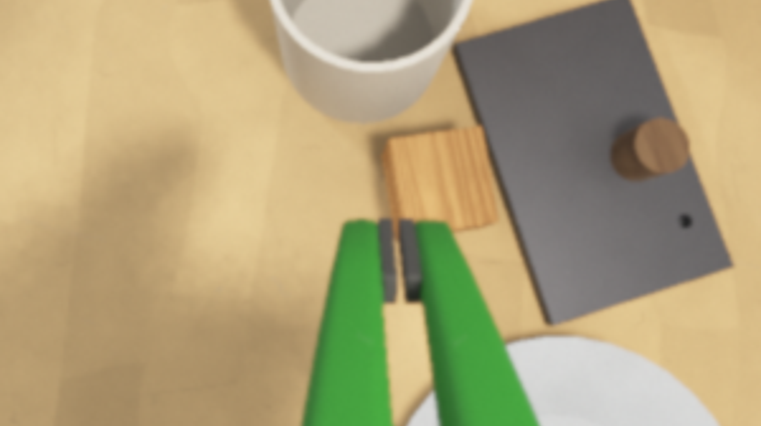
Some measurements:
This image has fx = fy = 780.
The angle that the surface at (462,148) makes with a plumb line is 90°.
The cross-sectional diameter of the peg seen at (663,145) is 1.0 inches.
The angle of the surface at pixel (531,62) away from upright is 90°.
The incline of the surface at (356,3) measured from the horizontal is 0°.
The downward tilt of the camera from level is 84°.
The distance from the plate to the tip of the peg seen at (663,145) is 1.3 inches.
